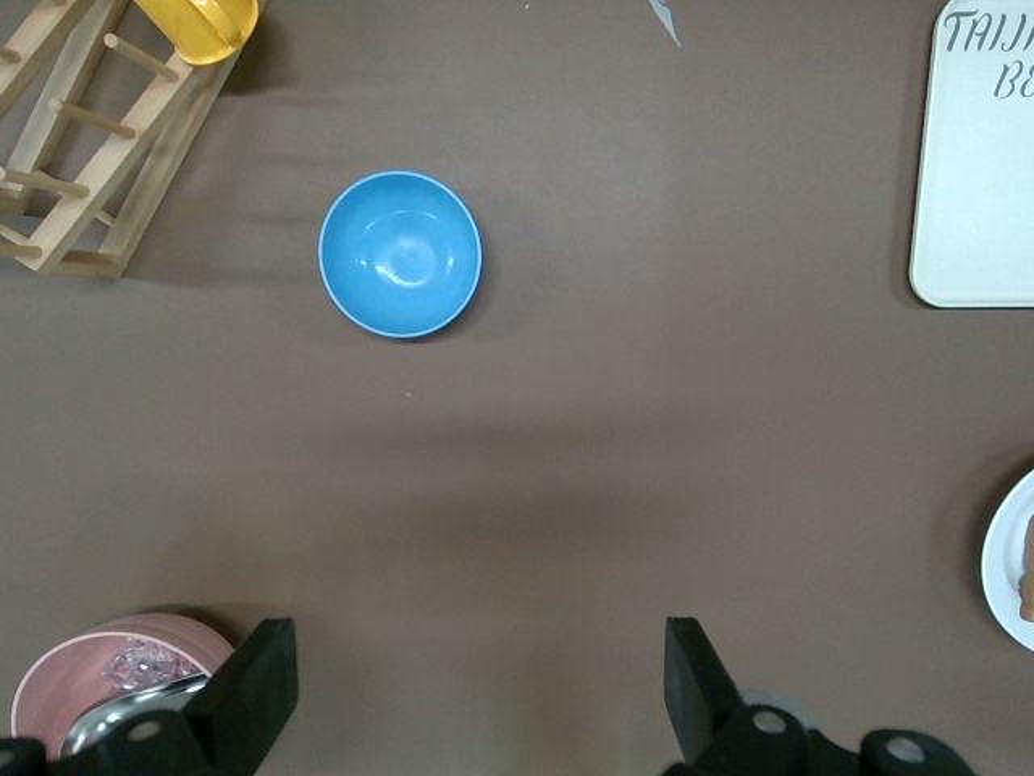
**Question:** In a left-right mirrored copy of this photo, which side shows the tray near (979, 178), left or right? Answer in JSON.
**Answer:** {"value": "left"}

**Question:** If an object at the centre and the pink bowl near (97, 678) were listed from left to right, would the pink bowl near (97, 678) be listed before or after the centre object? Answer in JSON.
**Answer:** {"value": "before"}

